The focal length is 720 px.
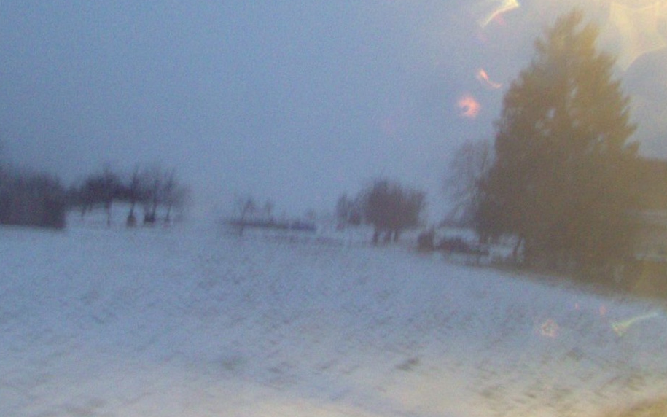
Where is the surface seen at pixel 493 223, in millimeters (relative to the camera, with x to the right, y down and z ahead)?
(11441, 1130, 54775)

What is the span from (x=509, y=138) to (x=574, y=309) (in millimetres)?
31544

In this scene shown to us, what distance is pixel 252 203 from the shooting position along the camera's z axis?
75543 mm

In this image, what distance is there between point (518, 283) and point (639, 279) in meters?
6.96

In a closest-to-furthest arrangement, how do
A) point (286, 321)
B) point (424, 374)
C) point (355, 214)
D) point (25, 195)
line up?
point (424, 374), point (286, 321), point (25, 195), point (355, 214)

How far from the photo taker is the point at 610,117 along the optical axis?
2037 inches

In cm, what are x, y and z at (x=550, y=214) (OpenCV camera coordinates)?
(1419, 54, 5083)

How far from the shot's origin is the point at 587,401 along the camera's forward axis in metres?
10.6

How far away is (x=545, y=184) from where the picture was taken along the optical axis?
167 feet

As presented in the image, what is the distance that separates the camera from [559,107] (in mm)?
54848

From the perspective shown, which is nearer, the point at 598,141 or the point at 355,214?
the point at 598,141

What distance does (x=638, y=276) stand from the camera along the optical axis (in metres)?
37.1

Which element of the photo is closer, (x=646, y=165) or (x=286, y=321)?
(x=286, y=321)

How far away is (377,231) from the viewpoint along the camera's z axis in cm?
7813

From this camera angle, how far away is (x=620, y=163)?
5207 centimetres

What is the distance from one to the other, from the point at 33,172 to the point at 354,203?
33.5 meters

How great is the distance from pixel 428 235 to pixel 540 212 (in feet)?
71.4

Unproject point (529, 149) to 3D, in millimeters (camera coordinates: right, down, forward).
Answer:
(13517, -3863, 53601)

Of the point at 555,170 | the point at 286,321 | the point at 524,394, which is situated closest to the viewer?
the point at 524,394

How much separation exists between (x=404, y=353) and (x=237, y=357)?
3544mm

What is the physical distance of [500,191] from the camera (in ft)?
188

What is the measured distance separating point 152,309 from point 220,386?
273 inches

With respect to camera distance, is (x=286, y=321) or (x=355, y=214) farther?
(x=355, y=214)
